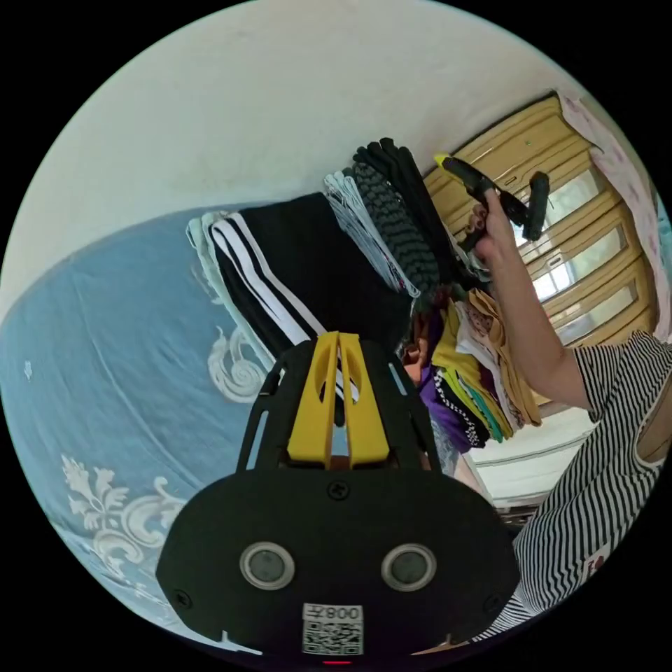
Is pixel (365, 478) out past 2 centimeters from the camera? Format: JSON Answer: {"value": true}
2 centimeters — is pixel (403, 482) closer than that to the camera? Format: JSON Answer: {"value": false}
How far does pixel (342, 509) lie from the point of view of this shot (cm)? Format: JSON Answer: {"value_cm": 4.2}
